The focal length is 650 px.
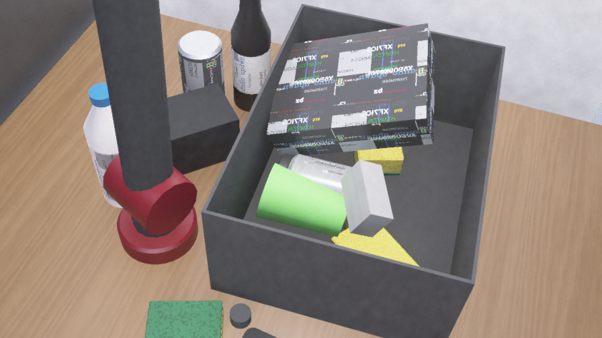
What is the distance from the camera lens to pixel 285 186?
795 millimetres

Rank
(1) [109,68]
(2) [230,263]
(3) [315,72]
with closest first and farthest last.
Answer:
(1) [109,68] → (2) [230,263] → (3) [315,72]

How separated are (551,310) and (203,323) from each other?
0.447 meters

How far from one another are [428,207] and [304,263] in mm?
280

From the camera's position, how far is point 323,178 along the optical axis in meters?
0.856

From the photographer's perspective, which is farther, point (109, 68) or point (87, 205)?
point (87, 205)

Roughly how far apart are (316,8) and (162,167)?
0.358 m

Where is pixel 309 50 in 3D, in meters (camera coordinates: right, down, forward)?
(0.012, -0.171, 0.934)

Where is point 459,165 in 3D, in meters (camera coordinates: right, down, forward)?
(0.242, -0.006, 0.992)

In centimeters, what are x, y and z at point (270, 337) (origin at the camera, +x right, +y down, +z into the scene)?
(-3.7, 20.6, 79.2)

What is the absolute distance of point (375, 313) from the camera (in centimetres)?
76.8

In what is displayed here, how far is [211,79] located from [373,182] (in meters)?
0.338

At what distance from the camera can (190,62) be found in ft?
3.132

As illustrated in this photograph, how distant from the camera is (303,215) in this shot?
797 millimetres

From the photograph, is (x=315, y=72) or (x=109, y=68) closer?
(x=109, y=68)

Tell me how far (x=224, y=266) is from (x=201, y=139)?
21.5 cm

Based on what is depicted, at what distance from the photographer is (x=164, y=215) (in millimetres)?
794

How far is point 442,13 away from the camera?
121.7 cm

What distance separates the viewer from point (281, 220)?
808 mm

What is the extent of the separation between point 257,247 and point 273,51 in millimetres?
510

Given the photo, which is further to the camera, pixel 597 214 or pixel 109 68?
pixel 597 214

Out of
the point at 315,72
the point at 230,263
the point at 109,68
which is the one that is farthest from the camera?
the point at 315,72

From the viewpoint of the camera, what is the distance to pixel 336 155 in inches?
39.13
